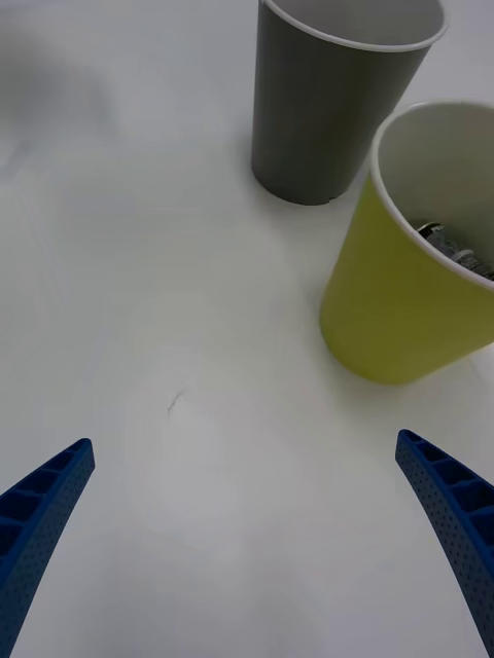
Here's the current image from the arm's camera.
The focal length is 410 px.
The depth at point (395, 568) is 0.375 metres.
Of point (192, 334) and point (435, 123), the one in front from the camera's view is point (435, 123).
From where the picture was taken, point (236, 482) is about 0.389 metres away.
The actual distance between point (211, 554) and point (374, 16) is close to 0.640 metres.
